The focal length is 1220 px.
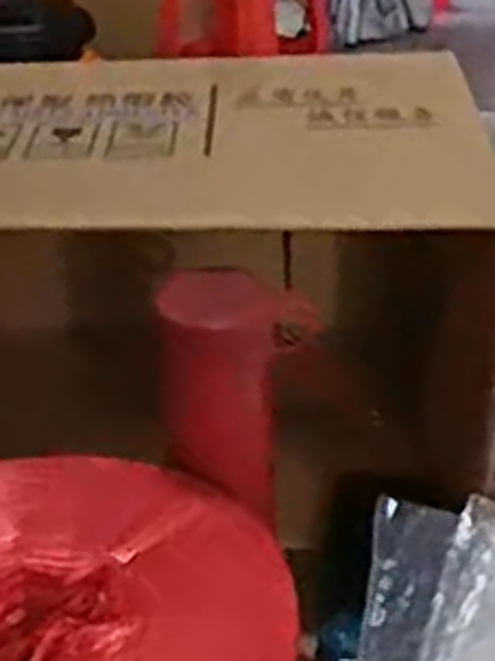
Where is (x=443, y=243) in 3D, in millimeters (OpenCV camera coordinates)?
(110, -49, 685)

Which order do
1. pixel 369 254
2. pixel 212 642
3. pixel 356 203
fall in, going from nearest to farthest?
pixel 212 642
pixel 369 254
pixel 356 203

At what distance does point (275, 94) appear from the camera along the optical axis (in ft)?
2.802

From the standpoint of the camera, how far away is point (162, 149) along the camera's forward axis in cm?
78.7

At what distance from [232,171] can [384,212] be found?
4.59 inches

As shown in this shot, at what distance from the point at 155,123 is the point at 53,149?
79 millimetres

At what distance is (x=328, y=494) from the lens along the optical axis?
0.780 m

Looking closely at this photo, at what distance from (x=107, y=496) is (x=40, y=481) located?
4.2 cm

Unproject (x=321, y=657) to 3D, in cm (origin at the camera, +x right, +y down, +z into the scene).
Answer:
(4.5, 19.8, 74.3)

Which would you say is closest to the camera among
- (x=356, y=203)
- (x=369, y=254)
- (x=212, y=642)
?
(x=212, y=642)

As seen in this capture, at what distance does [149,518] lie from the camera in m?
0.656

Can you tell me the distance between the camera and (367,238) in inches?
26.76

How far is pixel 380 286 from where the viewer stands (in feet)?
2.288

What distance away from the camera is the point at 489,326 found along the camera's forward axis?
0.724m

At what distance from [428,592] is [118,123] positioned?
1.257 feet

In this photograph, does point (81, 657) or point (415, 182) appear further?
point (415, 182)

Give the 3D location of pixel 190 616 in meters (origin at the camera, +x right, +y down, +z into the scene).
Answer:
(-0.028, 0.139, 0.592)

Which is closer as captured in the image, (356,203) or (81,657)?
(81,657)

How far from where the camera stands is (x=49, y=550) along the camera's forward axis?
0.644m

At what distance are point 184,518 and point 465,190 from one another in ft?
0.823

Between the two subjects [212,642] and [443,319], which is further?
[443,319]

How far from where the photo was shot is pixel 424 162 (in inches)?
30.13

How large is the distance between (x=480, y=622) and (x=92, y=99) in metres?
0.447
